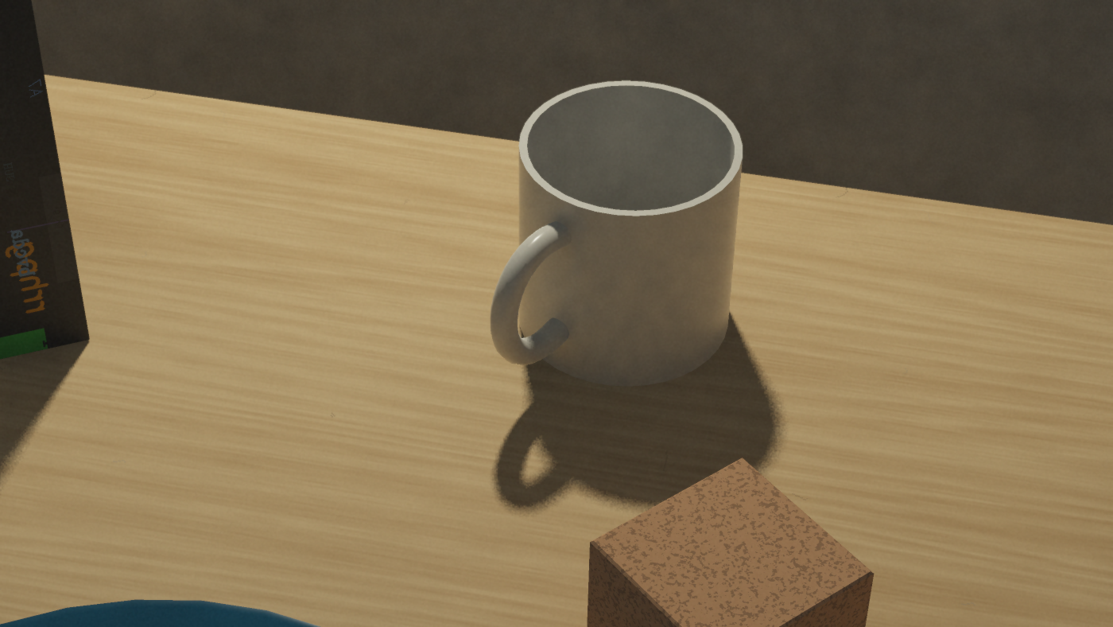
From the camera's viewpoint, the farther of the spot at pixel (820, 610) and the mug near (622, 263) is the mug near (622, 263).
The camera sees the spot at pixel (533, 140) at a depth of 81.5 centimeters.
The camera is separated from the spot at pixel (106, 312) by 85.2 centimeters.
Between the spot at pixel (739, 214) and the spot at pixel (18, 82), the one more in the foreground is the spot at pixel (18, 82).
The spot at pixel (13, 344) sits 82.8 centimeters from the camera.
